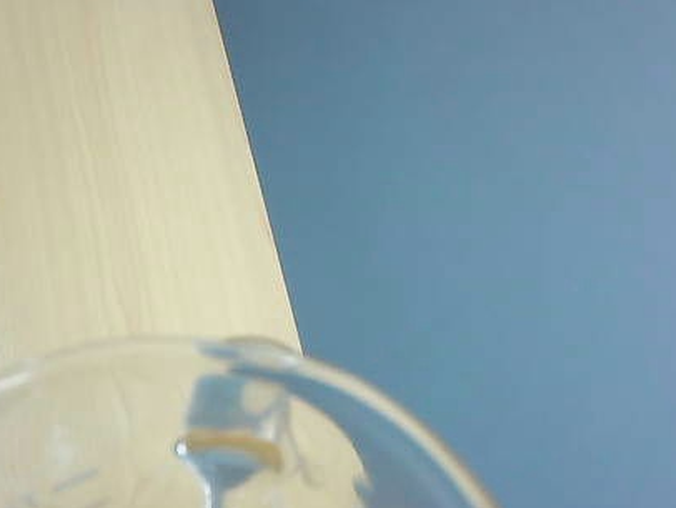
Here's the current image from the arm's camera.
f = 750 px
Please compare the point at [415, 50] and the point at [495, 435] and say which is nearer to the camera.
point at [495, 435]
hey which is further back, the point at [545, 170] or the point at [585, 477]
point at [545, 170]
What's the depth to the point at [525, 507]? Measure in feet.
4.5
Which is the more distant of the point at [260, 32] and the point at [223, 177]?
point at [260, 32]
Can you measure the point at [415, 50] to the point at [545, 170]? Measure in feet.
1.6
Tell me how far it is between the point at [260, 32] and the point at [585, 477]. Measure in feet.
5.0
